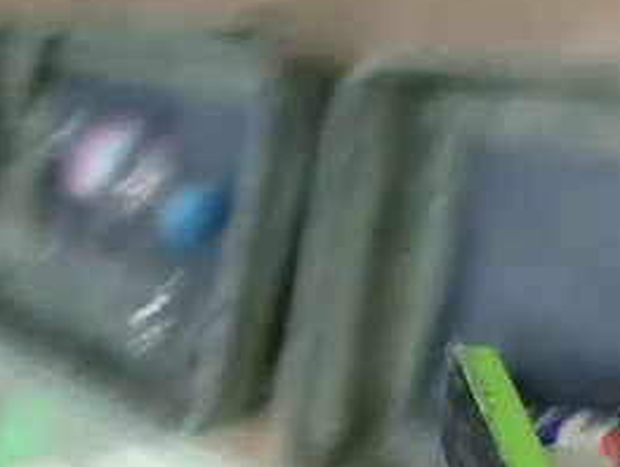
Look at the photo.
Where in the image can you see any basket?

(609, 119)

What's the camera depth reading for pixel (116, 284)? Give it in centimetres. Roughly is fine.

51 cm.

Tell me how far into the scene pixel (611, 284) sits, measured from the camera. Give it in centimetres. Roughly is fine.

42 cm.

